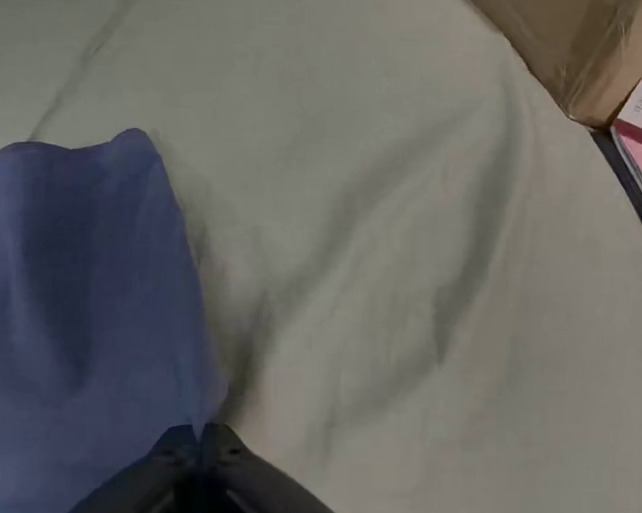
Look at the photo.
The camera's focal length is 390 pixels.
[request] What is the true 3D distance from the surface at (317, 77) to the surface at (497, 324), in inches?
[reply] 7 inches
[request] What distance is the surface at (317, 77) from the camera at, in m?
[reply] 0.23 metres
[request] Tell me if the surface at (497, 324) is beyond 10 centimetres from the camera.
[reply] yes
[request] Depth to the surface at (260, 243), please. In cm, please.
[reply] 17 centimetres
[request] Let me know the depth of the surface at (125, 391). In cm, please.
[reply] 12 centimetres
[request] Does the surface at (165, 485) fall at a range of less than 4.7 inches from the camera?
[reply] yes
